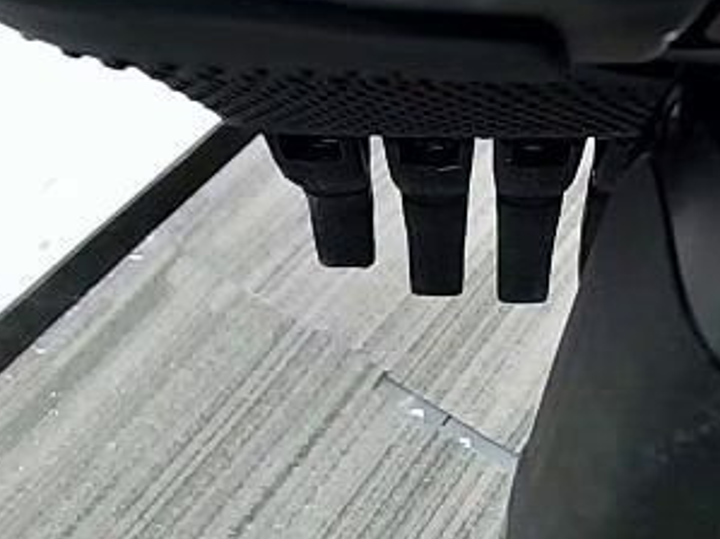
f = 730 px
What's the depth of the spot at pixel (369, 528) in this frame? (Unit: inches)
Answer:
Around 24.3 in.
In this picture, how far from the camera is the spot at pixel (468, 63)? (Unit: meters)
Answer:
Maybe 0.069 m.
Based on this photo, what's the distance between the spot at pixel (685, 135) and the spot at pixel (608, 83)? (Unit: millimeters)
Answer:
Roughly 10 mm in a straight line.
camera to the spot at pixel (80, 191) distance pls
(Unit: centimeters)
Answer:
The spot at pixel (80, 191) sits about 81.9 cm away.
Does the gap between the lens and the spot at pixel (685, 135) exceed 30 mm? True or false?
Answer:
True
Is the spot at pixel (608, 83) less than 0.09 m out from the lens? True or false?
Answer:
True
